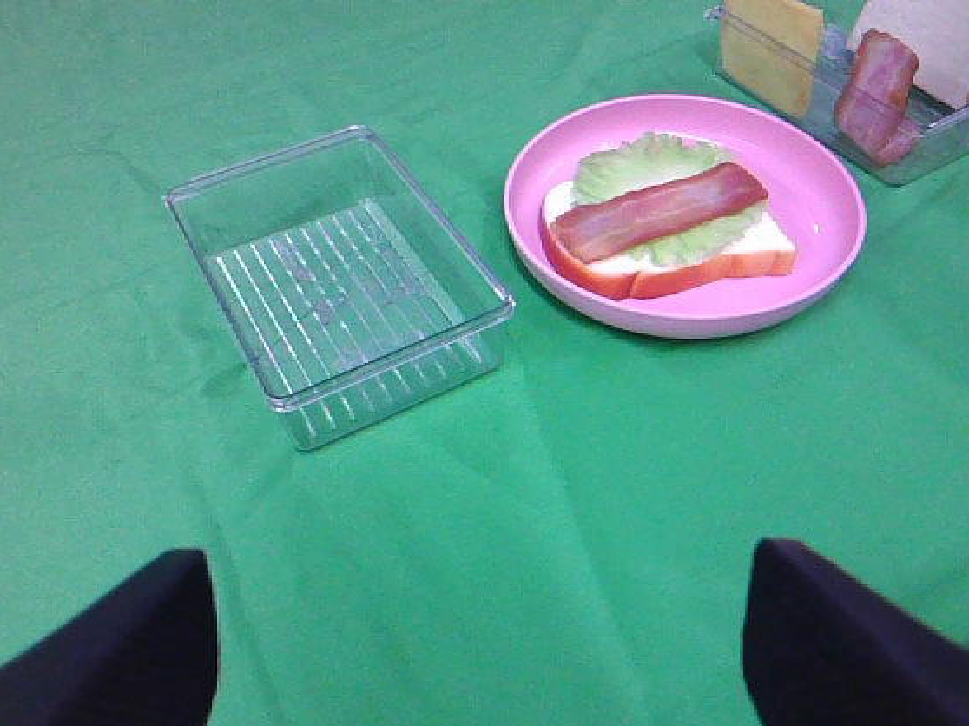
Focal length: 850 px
What lateral offset separates the ham located at (598,230) from the gripper's fingertips? Measure in cm.
right 7.6
